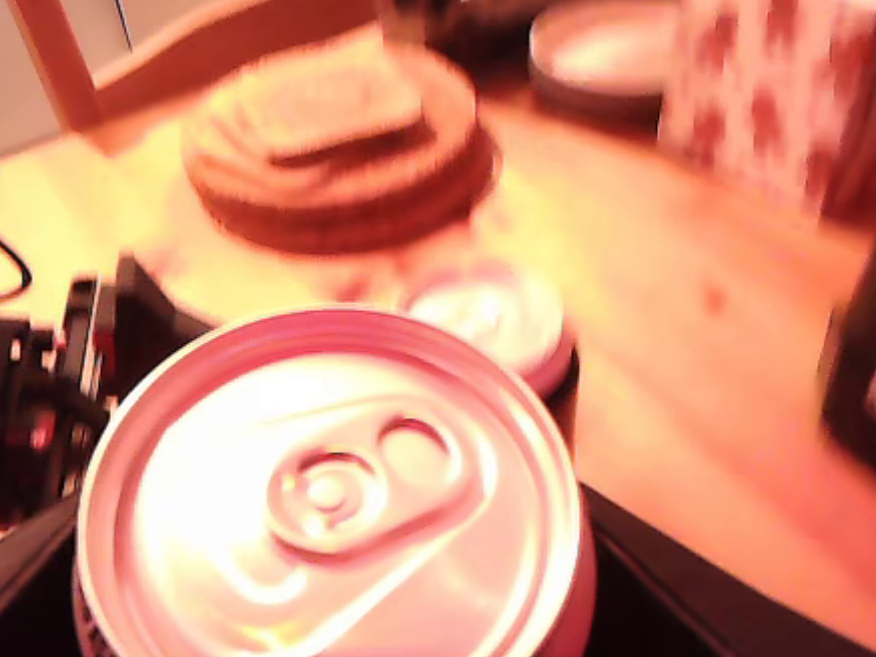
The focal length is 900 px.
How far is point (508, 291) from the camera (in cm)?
29.7
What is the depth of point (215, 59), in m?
0.69
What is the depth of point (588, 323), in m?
0.44
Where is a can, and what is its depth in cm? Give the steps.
Pixel: (335, 563)
Endpoints: (77, 550), (592, 550)
Apparent size = 592 - 77 = 515 px
Physical size ~ 5.4 cm
Depth = focal length * physical size / apparent size = 900 * 5.4 / 515 = 9.4 cm
